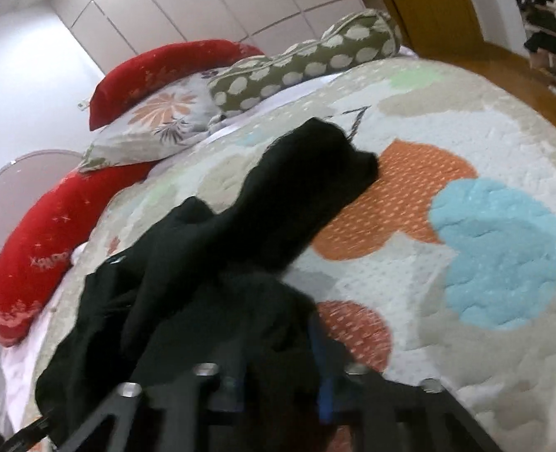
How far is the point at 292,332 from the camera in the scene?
10.8 cm

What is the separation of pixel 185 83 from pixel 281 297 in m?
0.732

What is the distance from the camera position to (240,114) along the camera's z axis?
50.7cm

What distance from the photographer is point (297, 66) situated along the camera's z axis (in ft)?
1.383

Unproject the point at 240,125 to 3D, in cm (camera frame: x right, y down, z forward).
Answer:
(-6.9, -18.9, 45.0)

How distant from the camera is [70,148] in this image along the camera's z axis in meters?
1.332

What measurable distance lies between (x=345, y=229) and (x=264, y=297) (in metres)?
0.066

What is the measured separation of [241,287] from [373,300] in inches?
2.69

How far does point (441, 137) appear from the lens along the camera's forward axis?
0.156 metres

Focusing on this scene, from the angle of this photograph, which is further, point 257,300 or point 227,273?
point 227,273

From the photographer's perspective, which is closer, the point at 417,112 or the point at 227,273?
the point at 227,273

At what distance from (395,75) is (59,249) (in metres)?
0.874

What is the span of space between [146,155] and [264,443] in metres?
0.651

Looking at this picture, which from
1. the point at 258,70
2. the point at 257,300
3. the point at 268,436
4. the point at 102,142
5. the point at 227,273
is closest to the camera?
the point at 268,436

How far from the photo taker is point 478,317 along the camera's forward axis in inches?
3.16

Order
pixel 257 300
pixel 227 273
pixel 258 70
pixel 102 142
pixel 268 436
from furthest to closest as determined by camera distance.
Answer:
pixel 102 142 > pixel 258 70 > pixel 227 273 > pixel 257 300 > pixel 268 436

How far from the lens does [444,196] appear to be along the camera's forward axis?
0.414 feet

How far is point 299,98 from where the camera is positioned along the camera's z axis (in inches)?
15.57

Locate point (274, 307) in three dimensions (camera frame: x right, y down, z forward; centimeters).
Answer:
(-0.1, 3.8, 11.6)

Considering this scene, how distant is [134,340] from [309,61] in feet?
1.633

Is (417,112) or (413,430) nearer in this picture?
(413,430)

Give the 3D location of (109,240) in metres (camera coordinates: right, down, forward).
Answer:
(-0.330, 0.019, 0.423)

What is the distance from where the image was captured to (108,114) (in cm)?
57.2
